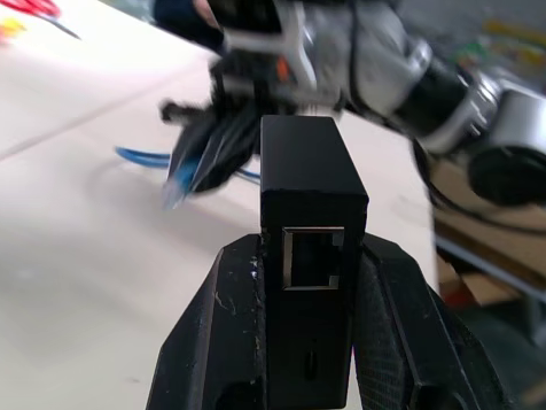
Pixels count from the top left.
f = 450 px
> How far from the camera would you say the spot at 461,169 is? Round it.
13in
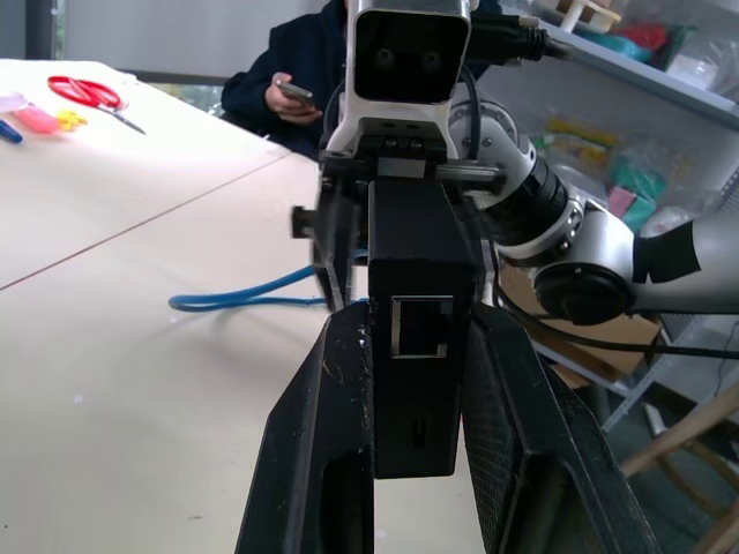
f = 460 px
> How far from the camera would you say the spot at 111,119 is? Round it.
23in
